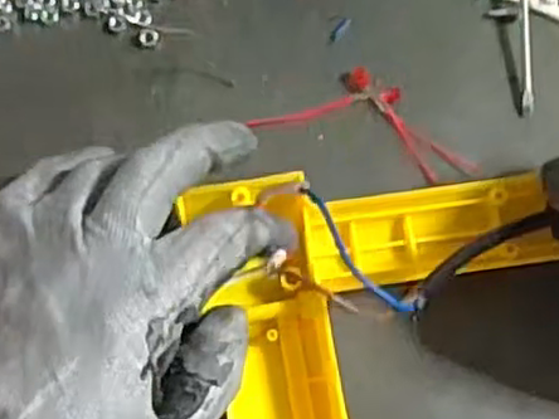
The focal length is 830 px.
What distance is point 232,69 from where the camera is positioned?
34.2cm

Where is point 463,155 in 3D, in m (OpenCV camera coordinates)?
(0.072, -0.021, 0.335)

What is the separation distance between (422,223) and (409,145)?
0.118 ft

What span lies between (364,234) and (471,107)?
7.2 centimetres

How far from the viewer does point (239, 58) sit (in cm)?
34.4

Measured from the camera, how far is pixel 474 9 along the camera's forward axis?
14.03 inches

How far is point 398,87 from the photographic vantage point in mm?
344

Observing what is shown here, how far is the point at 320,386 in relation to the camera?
30.6 cm

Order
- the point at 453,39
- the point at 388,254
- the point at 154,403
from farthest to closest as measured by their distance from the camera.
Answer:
the point at 453,39, the point at 388,254, the point at 154,403

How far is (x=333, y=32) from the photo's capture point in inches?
13.81

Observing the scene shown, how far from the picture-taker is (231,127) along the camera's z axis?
0.951 feet

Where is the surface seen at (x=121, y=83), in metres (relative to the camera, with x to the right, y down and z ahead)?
(-0.064, -0.050, 0.339)

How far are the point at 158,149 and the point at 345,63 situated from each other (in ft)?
0.363

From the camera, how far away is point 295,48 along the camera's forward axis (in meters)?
0.349

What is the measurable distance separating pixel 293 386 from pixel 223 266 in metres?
0.070

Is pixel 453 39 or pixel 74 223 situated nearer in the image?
pixel 74 223

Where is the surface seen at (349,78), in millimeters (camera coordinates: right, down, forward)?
(28, -52, 342)

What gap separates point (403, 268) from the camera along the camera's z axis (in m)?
0.313

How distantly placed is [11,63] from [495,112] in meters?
0.196

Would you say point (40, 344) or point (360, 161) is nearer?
point (40, 344)

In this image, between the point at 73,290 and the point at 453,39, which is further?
the point at 453,39

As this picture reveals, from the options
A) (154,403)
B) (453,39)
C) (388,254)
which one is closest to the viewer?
(154,403)

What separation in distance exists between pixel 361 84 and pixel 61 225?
5.54 inches
